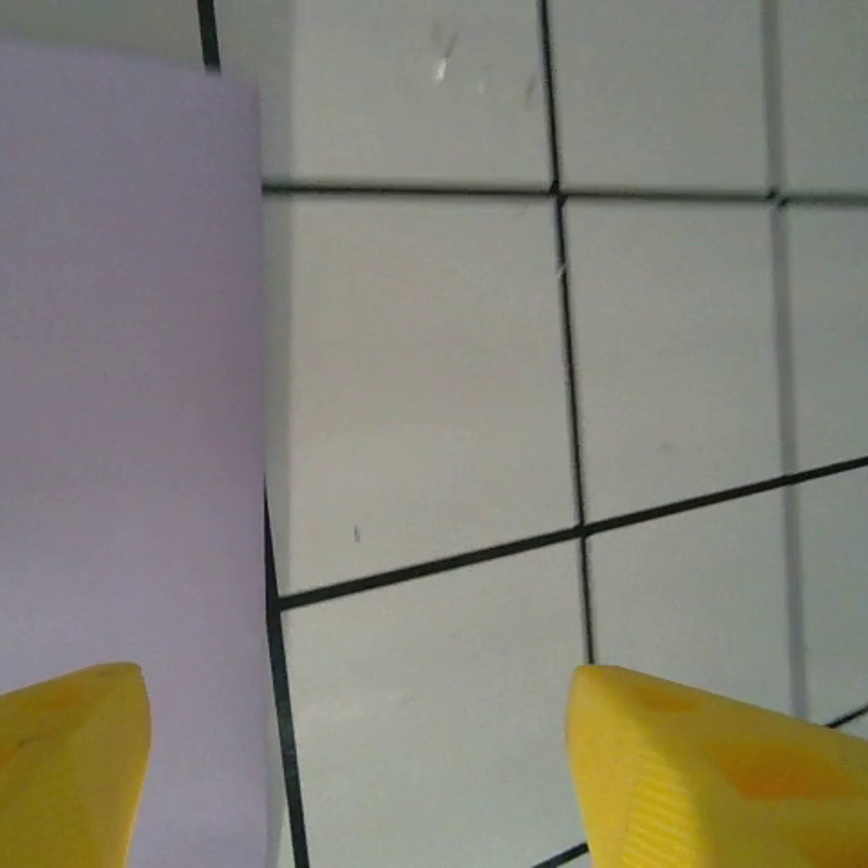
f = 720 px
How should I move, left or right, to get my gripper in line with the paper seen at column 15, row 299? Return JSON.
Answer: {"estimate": "left"}
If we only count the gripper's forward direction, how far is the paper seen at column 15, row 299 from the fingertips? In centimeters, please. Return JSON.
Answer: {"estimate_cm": 7.6}
